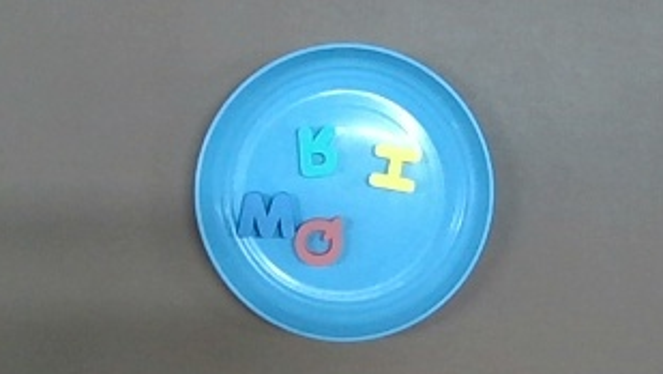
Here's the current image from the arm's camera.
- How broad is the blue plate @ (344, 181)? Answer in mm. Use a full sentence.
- The span of the blue plate @ (344, 181) from edge to edge is 197 millimetres.
